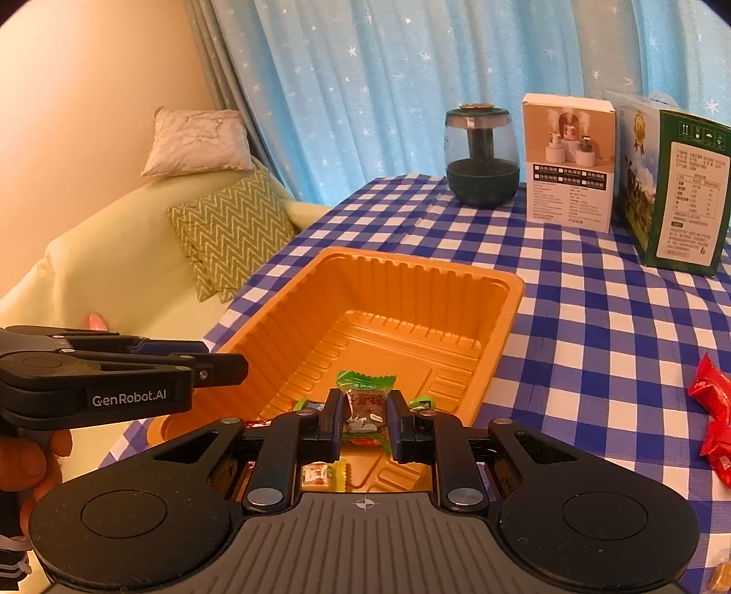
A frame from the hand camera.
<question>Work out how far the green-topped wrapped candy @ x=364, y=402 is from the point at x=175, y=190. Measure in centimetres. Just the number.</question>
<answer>126.8</answer>
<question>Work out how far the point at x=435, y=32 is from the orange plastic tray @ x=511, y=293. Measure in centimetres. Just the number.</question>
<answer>72.5</answer>
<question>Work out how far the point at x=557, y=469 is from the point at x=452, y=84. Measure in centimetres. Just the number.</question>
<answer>85.2</answer>
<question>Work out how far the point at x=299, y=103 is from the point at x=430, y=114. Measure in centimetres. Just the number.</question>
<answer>53.3</answer>
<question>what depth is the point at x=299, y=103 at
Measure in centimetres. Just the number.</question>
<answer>103.1</answer>
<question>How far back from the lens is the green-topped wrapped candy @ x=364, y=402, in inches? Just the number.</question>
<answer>5.3</answer>
